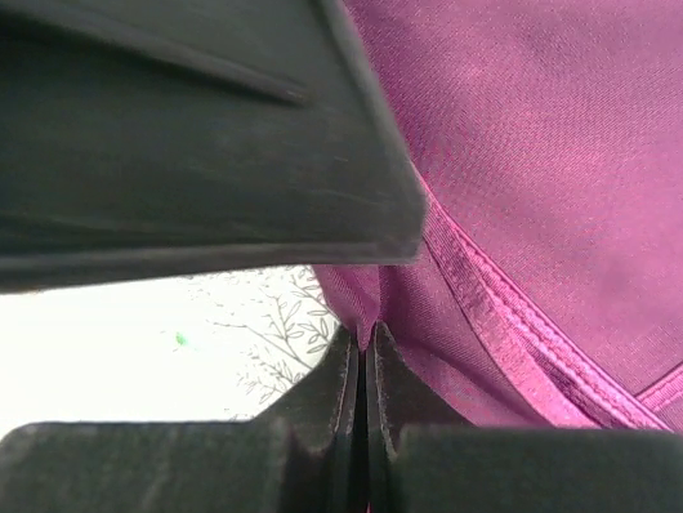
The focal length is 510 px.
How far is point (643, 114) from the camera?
12.8cm

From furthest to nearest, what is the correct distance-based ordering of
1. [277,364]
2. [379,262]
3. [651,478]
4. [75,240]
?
[277,364] > [379,262] > [75,240] > [651,478]

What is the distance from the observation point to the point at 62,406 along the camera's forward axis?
186 millimetres

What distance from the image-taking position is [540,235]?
0.135 meters

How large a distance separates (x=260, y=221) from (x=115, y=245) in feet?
0.066

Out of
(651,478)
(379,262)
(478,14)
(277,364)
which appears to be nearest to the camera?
(651,478)

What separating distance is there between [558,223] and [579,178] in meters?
0.013

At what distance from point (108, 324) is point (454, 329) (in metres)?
0.118

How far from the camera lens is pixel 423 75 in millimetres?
135

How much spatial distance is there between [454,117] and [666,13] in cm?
5.8

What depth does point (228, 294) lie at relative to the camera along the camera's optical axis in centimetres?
16.4

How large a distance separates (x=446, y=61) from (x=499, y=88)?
0.016 m

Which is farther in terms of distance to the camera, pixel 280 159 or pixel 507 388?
pixel 507 388

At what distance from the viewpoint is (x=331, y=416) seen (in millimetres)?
79

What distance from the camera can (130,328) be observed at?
6.87 inches

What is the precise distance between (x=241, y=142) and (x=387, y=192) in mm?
26

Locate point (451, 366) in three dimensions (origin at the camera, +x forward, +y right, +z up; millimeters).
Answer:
(139, 31, -31)

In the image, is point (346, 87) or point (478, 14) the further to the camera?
point (478, 14)

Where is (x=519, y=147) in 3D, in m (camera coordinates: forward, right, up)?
(0.133, 0.047, 0.029)

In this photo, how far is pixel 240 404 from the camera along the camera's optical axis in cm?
16.8

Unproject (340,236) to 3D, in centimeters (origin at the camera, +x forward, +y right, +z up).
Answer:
(7.8, 0.0, 0.3)

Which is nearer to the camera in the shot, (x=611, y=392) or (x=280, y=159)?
(x=280, y=159)

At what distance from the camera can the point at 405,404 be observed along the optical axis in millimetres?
85
